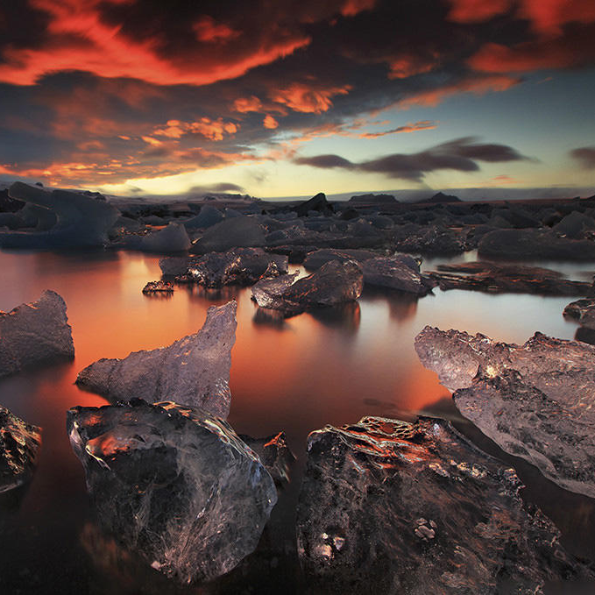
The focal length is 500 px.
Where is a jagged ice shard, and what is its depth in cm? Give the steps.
Pixel: (419, 516)
Edge pixels: (302, 485), (594, 570)
Size in the image = √((594 - 302)² + (570 - 485)²) = 304 px
True size ≈ 70.0 cm
Depth = focal length · true size / size in the image = 500 · 70.0 / 304 = 115.1 cm
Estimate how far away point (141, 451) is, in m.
1.21
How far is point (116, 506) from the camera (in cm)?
117.8
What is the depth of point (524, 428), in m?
1.48
